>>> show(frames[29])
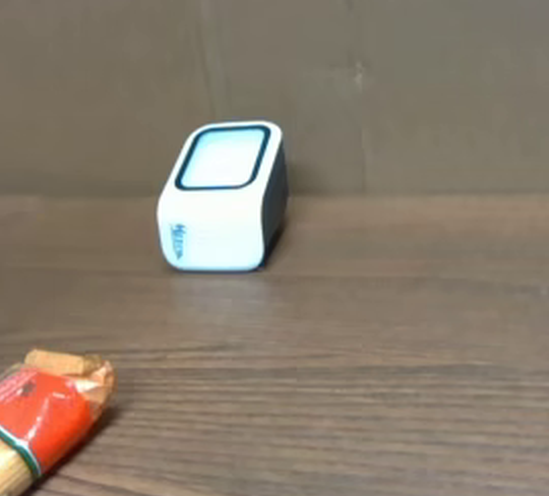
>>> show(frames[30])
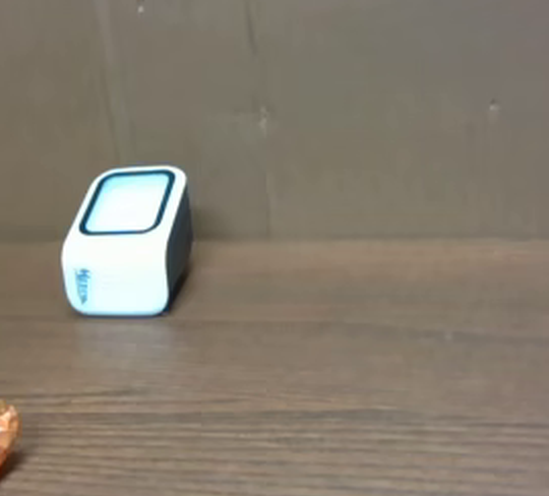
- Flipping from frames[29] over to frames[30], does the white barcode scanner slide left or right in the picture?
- Left
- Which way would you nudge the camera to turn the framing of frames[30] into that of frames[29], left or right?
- Left
